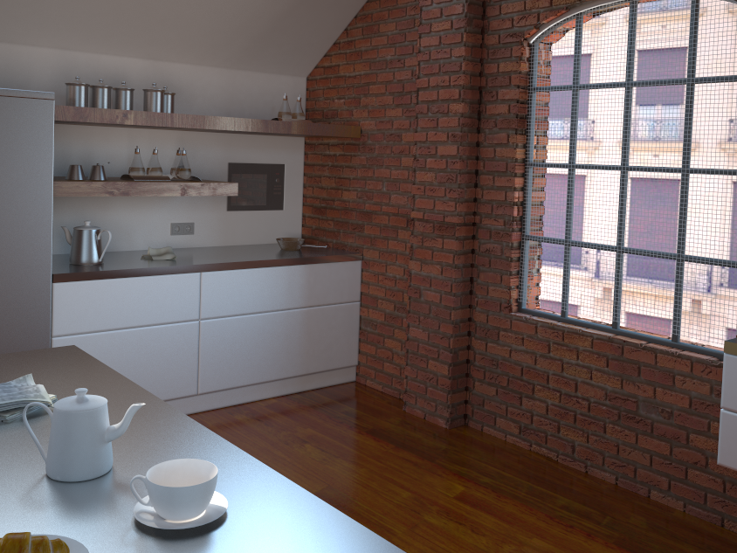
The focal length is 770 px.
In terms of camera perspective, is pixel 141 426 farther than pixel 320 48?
No

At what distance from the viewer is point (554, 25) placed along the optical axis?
3.88 meters

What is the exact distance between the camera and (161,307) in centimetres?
428

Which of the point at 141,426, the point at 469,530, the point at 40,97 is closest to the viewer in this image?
the point at 141,426

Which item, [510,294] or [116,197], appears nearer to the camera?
[510,294]

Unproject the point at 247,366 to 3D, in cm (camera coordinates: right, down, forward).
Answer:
(-72, 53, 469)

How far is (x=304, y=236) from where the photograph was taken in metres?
5.67

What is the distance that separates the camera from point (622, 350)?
12.0 feet

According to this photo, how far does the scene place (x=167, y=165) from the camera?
16.2 ft

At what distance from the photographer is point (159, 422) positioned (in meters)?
1.76

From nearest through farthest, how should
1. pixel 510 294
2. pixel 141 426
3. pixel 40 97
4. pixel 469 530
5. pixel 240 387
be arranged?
pixel 141 426
pixel 469 530
pixel 40 97
pixel 510 294
pixel 240 387

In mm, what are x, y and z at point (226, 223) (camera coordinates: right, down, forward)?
(-970, -366, 5258)

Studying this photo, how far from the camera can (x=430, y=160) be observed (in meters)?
4.36

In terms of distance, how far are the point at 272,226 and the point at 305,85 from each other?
1.06 metres

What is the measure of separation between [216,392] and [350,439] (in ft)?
2.97

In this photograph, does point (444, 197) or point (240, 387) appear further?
point (240, 387)

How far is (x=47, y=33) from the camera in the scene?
13.9ft

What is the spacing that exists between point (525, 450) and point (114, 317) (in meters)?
2.27

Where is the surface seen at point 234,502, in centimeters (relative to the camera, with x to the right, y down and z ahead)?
(-23, 39, 138)

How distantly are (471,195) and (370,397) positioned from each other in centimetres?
148

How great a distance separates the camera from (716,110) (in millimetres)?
6586

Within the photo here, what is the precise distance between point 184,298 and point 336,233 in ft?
4.38

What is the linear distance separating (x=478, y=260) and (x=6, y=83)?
283 centimetres
